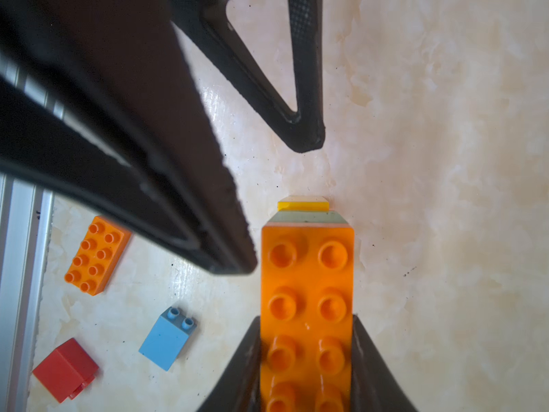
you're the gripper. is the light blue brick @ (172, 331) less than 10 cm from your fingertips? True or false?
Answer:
False
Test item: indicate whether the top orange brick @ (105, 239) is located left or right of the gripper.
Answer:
left
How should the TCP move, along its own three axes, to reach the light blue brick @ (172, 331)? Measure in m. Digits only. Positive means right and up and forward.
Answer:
(-0.120, -0.106, 0.074)
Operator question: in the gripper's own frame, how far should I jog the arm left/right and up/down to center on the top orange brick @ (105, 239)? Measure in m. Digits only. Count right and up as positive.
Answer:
(-0.181, -0.037)
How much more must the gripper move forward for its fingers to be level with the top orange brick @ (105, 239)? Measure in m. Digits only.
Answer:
0.108
